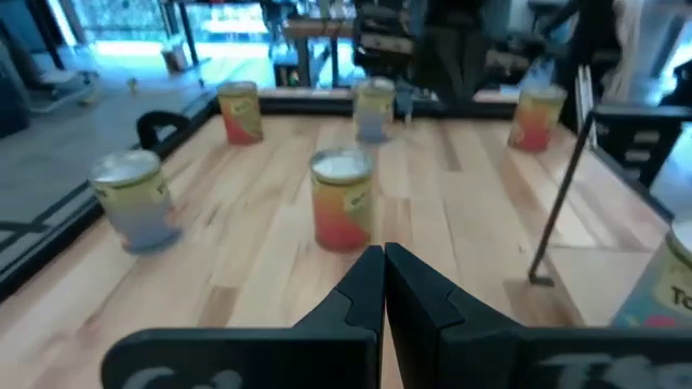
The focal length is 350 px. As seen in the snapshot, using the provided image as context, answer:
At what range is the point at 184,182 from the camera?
51.9 centimetres

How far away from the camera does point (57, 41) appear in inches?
146.18

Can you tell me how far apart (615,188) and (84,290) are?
67.6 cm

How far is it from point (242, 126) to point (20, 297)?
14.61 inches

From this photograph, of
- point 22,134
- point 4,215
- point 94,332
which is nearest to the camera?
point 94,332

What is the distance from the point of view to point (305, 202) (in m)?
0.476

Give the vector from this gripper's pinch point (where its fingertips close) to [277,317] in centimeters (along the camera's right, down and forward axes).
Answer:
(-7.7, 9.1, 21.2)

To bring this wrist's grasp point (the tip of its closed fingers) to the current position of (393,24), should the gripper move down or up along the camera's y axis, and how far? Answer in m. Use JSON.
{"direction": "up", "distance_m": 0.179}

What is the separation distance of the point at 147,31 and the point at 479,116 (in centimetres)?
460.7

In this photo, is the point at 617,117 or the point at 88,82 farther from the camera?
the point at 88,82

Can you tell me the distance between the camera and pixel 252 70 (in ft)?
12.154

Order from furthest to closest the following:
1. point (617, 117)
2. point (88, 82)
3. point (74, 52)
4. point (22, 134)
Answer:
point (74, 52), point (88, 82), point (22, 134), point (617, 117)

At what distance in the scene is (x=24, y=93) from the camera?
2.784 m

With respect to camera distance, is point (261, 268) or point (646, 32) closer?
point (261, 268)

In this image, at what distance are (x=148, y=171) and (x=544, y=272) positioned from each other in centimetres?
42.2

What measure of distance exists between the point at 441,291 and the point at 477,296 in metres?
0.299

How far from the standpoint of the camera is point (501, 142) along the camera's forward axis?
631 millimetres

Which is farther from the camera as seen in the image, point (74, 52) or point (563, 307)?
point (74, 52)

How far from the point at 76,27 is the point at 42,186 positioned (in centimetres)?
312.1

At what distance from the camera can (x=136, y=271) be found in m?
0.368

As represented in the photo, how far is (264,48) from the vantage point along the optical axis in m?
4.110

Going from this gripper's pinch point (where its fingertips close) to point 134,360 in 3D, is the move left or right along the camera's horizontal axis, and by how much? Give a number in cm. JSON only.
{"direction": "left", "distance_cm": 3.2}

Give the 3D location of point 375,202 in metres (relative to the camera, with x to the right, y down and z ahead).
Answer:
(0.036, 0.006, 0.476)

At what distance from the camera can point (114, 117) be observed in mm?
2874

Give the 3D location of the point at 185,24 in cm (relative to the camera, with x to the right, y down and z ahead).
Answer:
(-180.6, -191.2, 382.1)

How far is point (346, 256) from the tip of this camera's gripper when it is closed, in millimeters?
283

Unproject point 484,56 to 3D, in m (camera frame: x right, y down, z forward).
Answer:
(0.125, -0.130, 0.321)
